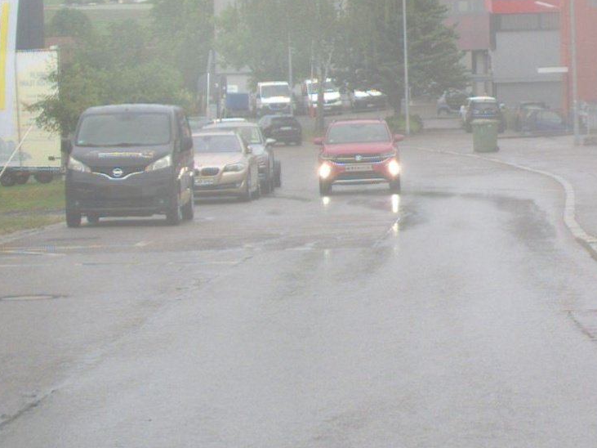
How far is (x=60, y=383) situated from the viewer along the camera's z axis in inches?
635

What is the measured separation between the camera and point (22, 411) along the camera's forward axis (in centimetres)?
1476

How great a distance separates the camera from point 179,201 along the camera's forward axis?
41587 millimetres

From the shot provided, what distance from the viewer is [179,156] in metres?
41.5

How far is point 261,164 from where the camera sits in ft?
183
